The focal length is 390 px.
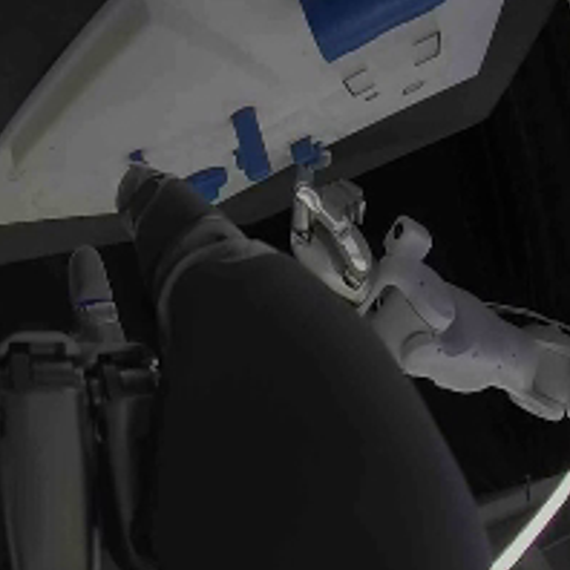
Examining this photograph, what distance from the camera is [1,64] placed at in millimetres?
128

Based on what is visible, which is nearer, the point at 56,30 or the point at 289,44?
the point at 56,30

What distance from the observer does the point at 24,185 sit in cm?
22.5

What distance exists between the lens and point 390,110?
41.7 cm

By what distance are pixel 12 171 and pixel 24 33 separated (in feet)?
0.349

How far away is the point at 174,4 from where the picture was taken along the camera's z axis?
143 millimetres

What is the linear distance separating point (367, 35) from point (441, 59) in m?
0.199

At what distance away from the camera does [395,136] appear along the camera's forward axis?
0.600 meters

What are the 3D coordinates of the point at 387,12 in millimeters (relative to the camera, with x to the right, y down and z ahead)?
(49, -94, 156)

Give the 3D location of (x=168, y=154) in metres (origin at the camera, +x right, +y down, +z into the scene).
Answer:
(-0.080, -0.076, 0.261)

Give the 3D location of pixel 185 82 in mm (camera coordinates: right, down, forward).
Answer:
(-47, -84, 183)

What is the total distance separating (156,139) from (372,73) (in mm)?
148

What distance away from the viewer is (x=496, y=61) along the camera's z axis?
39.2cm

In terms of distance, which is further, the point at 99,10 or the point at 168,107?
the point at 168,107

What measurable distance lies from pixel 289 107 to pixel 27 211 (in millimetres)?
229

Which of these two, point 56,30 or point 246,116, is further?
point 246,116

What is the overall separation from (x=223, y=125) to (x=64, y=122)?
11.8cm

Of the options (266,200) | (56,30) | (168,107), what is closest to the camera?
(56,30)

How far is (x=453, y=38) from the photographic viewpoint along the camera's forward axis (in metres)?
0.288

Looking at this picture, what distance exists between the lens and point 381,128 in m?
0.517

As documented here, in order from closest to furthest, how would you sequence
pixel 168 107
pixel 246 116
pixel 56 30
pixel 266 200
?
pixel 56 30, pixel 168 107, pixel 246 116, pixel 266 200

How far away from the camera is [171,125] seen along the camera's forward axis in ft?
0.732

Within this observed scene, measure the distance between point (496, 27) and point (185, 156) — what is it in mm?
284
